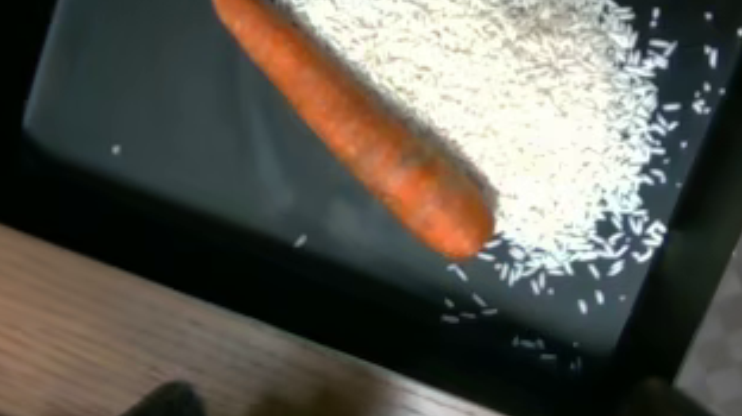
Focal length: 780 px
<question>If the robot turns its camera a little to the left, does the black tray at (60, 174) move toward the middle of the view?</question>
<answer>Yes.</answer>
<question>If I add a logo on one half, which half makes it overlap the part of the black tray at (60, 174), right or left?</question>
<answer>Left.</answer>
